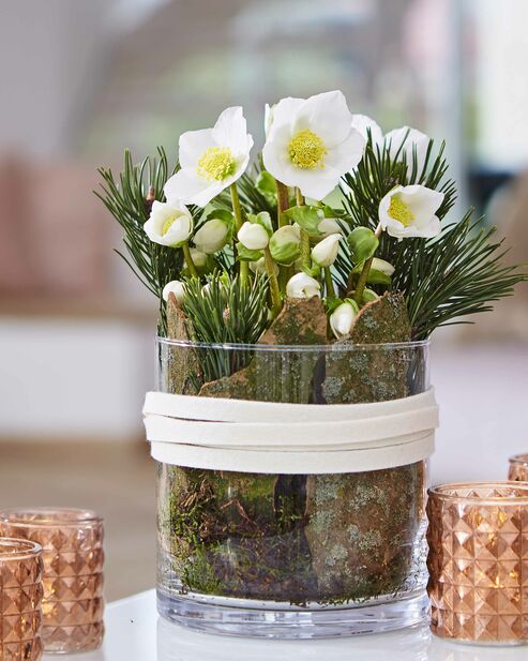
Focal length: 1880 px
Prompt: Along whichever side is longest, how long is the glass rim at (291, 346), in cm?
Response: 18 cm

Prompt: Along whichever side is longest, how long is the arrangement of white flowers at (303, 223), in cm?
Response: 30 cm

Prompt: Give your best guess for how wide the clear glass cylinder vase at (297, 514) is. In cm, please.
Response: 18 cm

